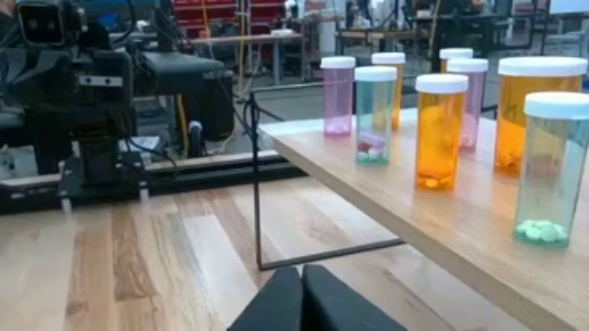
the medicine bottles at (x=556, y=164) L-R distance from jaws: right by 11.7 centimetres
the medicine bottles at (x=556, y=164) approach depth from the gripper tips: 11.1 centimetres
